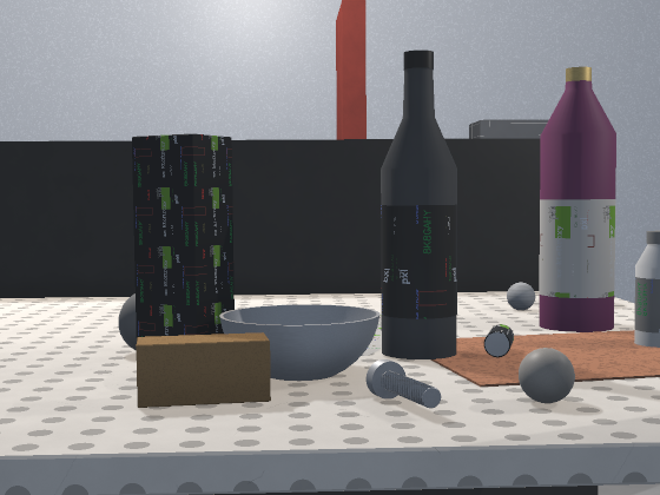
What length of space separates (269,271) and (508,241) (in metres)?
0.398

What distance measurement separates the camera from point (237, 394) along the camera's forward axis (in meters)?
0.710

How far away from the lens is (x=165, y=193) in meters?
0.837

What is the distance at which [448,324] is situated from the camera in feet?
2.916

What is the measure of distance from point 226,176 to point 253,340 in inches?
8.32

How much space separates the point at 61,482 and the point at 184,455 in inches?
3.12

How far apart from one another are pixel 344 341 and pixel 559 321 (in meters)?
0.398

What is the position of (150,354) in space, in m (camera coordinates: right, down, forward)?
(-0.139, 0.082, 0.696)

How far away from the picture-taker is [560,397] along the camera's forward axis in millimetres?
691

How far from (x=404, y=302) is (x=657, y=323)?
10.76 inches

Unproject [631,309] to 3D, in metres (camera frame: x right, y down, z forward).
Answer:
(0.420, 0.086, 1.264)

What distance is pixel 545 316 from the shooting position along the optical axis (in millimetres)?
1088

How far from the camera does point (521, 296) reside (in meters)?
1.240

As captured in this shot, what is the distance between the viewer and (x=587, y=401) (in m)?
0.709

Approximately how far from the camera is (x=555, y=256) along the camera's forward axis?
107.0cm

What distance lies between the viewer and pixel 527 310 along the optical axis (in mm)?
1260

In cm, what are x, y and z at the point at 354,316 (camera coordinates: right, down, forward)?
(2.3, 6.6, 86.9)

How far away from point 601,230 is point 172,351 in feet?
1.886
